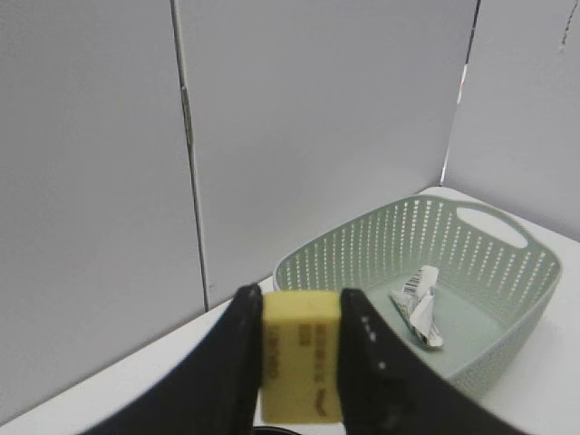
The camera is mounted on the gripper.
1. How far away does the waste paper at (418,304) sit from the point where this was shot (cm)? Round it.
That's 39 cm.
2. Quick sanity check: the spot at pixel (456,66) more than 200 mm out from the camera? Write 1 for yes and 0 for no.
1
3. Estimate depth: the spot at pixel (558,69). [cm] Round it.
The depth is 49 cm.
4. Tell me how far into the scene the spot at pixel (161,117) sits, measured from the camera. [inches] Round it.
It's roughly 12 in from the lens.
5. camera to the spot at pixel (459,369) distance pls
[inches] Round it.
Maybe 10 in.
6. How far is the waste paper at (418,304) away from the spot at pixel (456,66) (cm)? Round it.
Approximately 31 cm.
